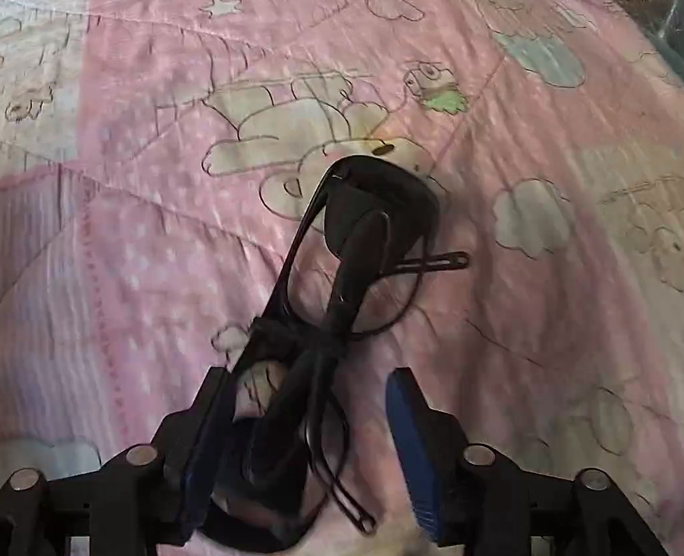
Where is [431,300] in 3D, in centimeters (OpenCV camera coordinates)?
(3.8, 1.0, 16.9)

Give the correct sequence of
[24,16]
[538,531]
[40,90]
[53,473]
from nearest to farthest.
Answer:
[538,531], [53,473], [40,90], [24,16]

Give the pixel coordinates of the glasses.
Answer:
(309,352)

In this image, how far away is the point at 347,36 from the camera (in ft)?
0.77

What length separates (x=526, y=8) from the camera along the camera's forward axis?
1.072 ft

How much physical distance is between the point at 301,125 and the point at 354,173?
0.05 meters

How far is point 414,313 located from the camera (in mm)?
165

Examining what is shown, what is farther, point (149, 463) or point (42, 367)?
point (42, 367)

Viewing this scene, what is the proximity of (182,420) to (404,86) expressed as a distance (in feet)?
0.70

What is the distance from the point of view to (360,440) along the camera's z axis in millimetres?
143

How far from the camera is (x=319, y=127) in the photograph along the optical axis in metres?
0.20

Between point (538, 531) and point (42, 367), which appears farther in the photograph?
point (42, 367)

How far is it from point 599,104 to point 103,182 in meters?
0.37

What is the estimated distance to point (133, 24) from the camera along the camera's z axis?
206 mm

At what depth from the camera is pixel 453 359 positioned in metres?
0.16

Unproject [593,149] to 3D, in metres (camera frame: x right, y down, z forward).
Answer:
(0.185, -0.091, 0.246)

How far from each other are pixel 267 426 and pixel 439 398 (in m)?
0.07

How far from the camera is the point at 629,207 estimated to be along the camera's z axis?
0.760ft
